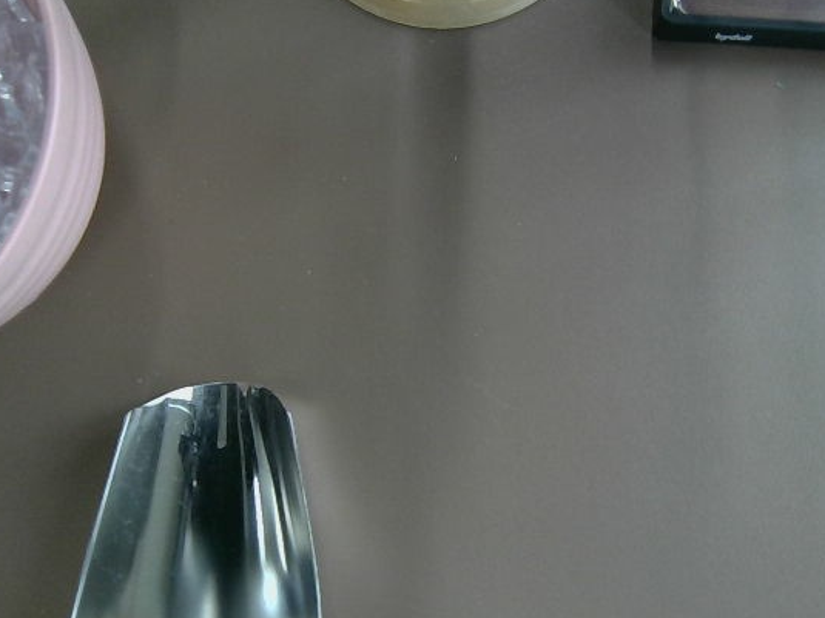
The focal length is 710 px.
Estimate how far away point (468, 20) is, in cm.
32.2
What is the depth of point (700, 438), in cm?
30.6
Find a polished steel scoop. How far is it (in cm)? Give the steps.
Pixel: (199, 577)
Endpoints: (93, 532), (309, 532)
Size in pixels = 309 − 93 = 216 px
True size ≈ 8.5 cm
Depth = focal length × true size ÷ size in pixels = 710 × 8.5 ÷ 216 = 27.9 cm
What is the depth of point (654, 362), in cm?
30.9
